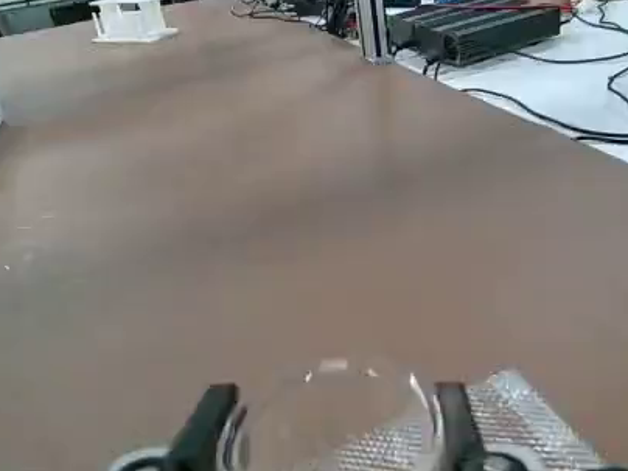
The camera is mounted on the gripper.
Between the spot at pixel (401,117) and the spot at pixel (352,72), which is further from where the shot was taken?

the spot at pixel (352,72)

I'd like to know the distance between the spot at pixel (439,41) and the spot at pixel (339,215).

527 millimeters

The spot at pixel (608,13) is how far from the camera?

1150 millimeters

